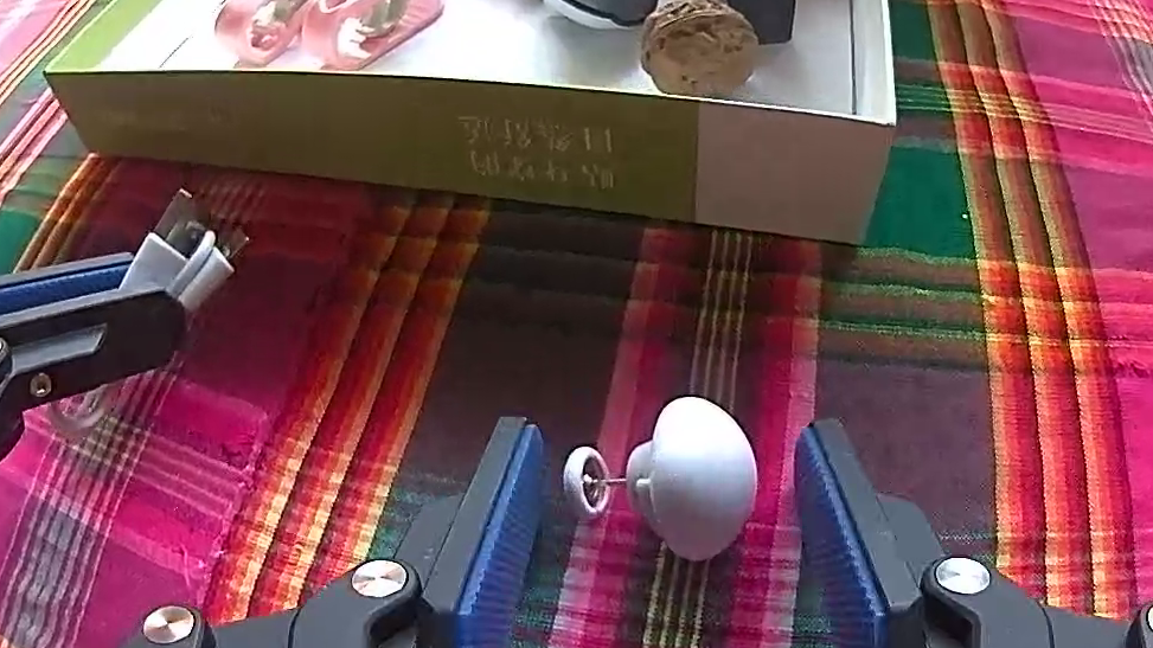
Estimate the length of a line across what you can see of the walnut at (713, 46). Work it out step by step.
Physical size ≈ 2.8 cm
Edge pixels: (643, 43), (756, 48)
Apparent size = sqrt((756 - 643)^2 + (48 - 43)^2) = 113 px
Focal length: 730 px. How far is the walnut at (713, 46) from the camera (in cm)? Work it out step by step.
Depth = focal length * physical size / apparent size = 730 * 2.8 / 113 = 18.1 cm
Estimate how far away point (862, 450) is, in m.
0.128
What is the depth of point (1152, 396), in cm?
13.0
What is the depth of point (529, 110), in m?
0.142
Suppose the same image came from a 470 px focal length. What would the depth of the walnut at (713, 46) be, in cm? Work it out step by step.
Depth = focal length * physical size / apparent size = 470 * 2.8 / 113 = 11.6 cm
